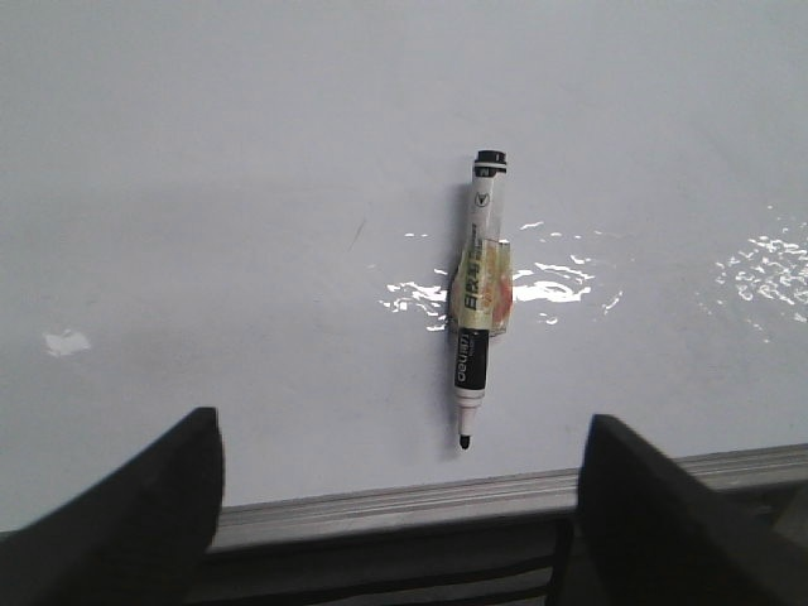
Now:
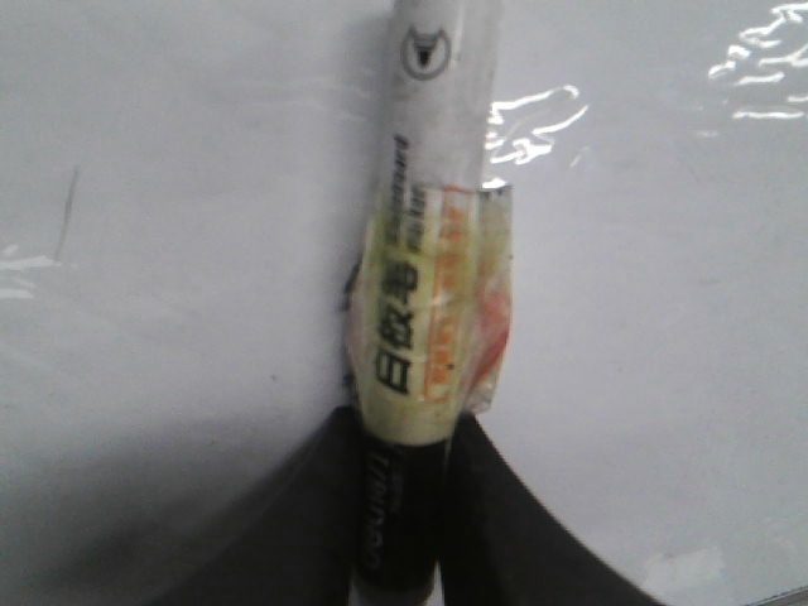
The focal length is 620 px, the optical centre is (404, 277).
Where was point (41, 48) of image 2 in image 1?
[365, 179]
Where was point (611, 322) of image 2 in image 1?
[551, 314]
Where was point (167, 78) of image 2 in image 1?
[403, 195]
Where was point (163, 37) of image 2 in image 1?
[405, 181]
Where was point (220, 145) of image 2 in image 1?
[415, 220]
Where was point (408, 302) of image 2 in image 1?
[476, 277]
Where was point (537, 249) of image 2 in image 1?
[524, 278]
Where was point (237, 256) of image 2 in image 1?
[412, 260]
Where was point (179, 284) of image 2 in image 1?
[389, 267]
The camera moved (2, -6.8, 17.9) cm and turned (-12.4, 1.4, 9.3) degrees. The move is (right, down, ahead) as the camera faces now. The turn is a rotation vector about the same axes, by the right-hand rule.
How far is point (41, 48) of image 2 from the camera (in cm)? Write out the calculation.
Match in image 1: (365, 179)
Lens distortion: small
Without the rotation = (365, 179) rotated by (12.4, -1.4, -9.3) degrees = (319, 44)
Parallax in x = 319 − 41 = 278 px
Pixels from centre = 319 − 404 = -85 px
Depth = (focal length × move right − pixels from centre × move ahead) ÷ parallax = (620 × 2 − (-85) × 17.9) ÷ 278 = (1240 − (-1521.5)) ÷ 278 = 2761.5 ÷ 278 = 9.9 cm
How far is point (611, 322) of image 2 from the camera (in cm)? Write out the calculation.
Match in image 1: (551, 314)
Lens distortion: small
Without the rotation = (551, 314) rotated by (12.4, -1.4, -9.3) degrees = (530, 156)
Parallax in y = 156 − 322 = -166 px
Pixels from centre = 156 − 277 = -121 px
Depth = (focal length × move down − pixels from centre × move ahead) ÷ parallax = (620 × (-6.8) − (-121) × 17.9) ÷ (-166) = (-4216 − (-2165.9)) ÷ (-166) = -2050.1 ÷ (-166) = 12.3 cm
